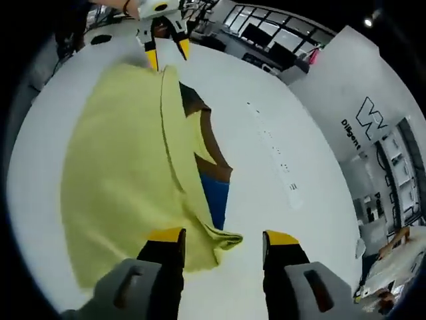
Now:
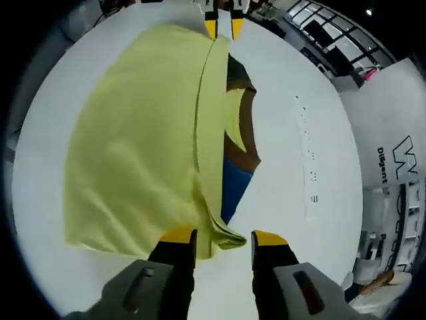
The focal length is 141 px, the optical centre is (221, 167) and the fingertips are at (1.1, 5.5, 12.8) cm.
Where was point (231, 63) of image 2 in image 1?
[183, 90]
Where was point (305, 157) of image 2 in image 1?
[271, 153]
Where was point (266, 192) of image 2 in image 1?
[247, 194]
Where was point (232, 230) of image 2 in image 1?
[228, 231]
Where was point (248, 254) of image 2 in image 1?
[259, 253]
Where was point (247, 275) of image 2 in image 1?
[258, 274]
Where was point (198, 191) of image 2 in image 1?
[187, 210]
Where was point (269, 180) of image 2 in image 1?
[245, 183]
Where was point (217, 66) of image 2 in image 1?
[172, 95]
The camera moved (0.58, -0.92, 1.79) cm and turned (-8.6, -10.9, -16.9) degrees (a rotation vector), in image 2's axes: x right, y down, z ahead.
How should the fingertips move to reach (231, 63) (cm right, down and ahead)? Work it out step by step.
Match in image 1: (183, 90)
Lens distortion: too large to triangulate
Depth ≈ 19.3 cm
Right of the camera ≈ 1.8 cm
Down from the camera ≈ -17.6 cm
From the fingertips = (right, down, depth) − fingertips = (1.8, -17.6, 19.3) − (1.1, 5.5, 12.8) = (0.7, -23.1, 6.5) cm
Between the fingers? no
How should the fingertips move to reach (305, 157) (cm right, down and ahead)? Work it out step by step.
Match in image 1: (271, 153)
Lens distortion: too large to triangulate
Depth ≈ 22.8 cm
Right of the camera ≈ 15.5 cm
Down from the camera ≈ -1.9 cm
From the fingertips = (right, down, depth) − fingertips = (15.5, -1.9, 22.8) − (1.1, 5.5, 12.8) = (14.4, -7.4, 10.0) cm
Between the fingers? no
